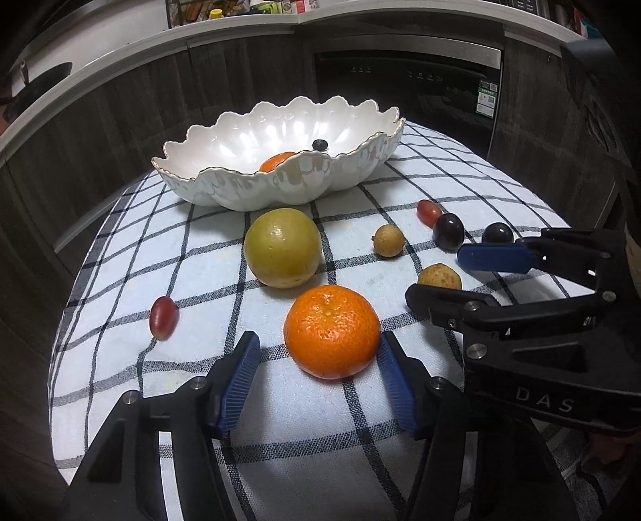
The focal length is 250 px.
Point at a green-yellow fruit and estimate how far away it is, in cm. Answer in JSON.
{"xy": [281, 245], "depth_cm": 13.1}
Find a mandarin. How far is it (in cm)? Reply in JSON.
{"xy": [332, 328], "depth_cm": 9.9}
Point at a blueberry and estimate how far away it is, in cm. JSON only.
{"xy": [317, 143], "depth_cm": 29.3}
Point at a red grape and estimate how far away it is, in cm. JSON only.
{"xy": [163, 315], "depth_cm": 13.7}
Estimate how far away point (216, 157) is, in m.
0.298
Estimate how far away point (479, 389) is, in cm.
6.0
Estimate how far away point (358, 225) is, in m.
0.199
